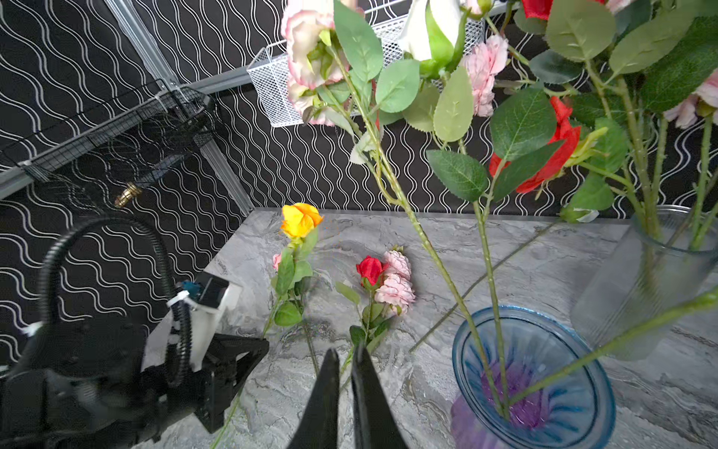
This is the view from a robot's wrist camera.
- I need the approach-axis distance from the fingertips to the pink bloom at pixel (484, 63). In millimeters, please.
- 228 millimeters
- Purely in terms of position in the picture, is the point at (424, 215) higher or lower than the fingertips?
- Higher
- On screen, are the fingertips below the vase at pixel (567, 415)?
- No
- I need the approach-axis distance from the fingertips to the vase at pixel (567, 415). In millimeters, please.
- 40 millimeters
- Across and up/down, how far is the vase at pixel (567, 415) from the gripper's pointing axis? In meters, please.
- Right by 0.164 meters and down by 0.116 meters
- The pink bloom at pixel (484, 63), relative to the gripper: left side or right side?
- Right
